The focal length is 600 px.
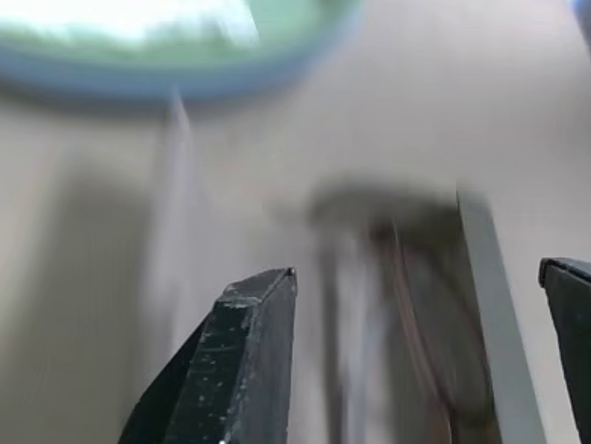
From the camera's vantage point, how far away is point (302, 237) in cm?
18.7

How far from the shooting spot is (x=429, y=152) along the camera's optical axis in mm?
226

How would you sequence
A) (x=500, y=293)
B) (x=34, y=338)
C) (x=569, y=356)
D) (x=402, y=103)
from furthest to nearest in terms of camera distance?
(x=402, y=103)
(x=500, y=293)
(x=34, y=338)
(x=569, y=356)

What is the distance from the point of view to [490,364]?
17.1cm

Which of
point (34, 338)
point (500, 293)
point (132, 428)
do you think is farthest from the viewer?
point (500, 293)

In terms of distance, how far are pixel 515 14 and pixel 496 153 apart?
0.116 m

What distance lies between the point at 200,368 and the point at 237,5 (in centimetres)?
20.4

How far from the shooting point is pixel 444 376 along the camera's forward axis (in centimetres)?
17.0

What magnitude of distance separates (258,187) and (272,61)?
47mm

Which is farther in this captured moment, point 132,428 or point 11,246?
point 11,246

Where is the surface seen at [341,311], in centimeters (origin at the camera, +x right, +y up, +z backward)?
(1.4, -2.6, -17.3)

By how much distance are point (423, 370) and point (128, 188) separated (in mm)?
102

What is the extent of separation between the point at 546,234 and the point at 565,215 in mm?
17

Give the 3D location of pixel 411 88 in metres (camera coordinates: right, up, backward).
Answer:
(0.049, 0.056, -0.246)

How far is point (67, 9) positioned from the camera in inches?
8.66

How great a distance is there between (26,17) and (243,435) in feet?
0.633

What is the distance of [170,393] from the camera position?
69mm

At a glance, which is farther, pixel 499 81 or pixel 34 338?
pixel 499 81

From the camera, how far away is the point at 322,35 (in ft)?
0.741

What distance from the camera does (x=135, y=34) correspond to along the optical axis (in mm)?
220

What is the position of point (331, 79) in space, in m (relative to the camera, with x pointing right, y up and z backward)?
(0.014, 0.056, -0.235)

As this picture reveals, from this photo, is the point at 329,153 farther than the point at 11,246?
Yes

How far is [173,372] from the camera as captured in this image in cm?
7.2
